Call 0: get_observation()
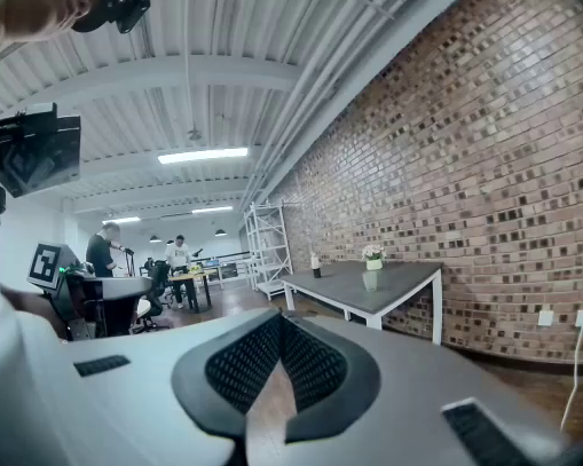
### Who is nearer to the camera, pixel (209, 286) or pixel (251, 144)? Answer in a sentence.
Of the two, pixel (209, 286) and pixel (251, 144), the one nearest the camera is pixel (251, 144).

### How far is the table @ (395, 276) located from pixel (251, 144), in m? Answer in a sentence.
The 3D distance between the table @ (395, 276) and pixel (251, 144) comes to 3.06 m.

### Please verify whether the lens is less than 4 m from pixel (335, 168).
Yep.

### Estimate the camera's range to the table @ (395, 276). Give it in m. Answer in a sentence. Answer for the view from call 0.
The z-distance from the camera to the table @ (395, 276) is 1.05 m.

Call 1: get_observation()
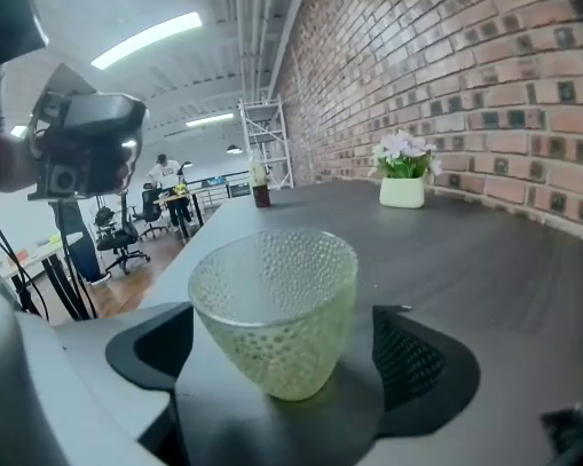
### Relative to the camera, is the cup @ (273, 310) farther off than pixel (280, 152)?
Nope.

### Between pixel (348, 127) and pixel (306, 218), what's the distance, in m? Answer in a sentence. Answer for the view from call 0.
Going straight from pixel (348, 127) to pixel (306, 218) covers 1.49 m.

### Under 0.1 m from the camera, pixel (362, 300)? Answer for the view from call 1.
Nope.

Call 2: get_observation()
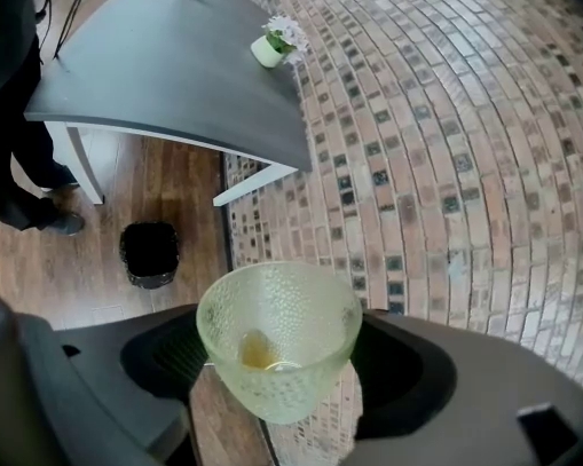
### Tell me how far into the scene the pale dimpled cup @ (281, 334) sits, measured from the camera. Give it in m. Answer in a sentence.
The camera is separated from the pale dimpled cup @ (281, 334) by 0.11 m.

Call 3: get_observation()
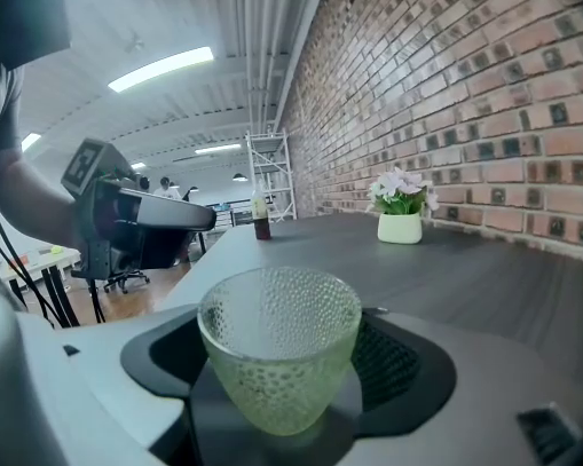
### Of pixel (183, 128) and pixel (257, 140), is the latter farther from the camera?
Nope.

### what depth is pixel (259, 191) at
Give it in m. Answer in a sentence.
The camera is separated from pixel (259, 191) by 0.66 m.

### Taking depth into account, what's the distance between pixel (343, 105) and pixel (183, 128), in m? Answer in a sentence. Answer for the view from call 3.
A string stretched from pixel (343, 105) to pixel (183, 128) would measure 3.78 m.

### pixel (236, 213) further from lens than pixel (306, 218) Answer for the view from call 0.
Yep.

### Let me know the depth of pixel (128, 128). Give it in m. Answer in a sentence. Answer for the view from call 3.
From where the picture was taken, pixel (128, 128) is about 2.53 m away.

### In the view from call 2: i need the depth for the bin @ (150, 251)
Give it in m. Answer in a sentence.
The distance between the lens and the bin @ (150, 251) is 0.76 m.

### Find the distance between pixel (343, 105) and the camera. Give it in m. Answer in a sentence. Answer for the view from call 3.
From where the picture was taken, pixel (343, 105) is about 0.91 m away.

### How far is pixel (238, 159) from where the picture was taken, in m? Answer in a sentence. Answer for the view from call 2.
The distance from the camera to pixel (238, 159) is 1.00 m.

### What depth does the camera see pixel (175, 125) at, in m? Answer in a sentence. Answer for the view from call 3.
Pixel (175, 125) sits 2.97 m from the camera.

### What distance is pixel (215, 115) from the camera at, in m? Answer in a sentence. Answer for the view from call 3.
The camera sees pixel (215, 115) at a depth of 3.09 m.

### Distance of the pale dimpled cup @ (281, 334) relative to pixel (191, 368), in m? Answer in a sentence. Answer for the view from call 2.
From pixel (191, 368) to the pale dimpled cup @ (281, 334) it is 0.06 m.

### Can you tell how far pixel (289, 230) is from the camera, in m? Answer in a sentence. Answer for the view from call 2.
The depth of pixel (289, 230) is 0.75 m.

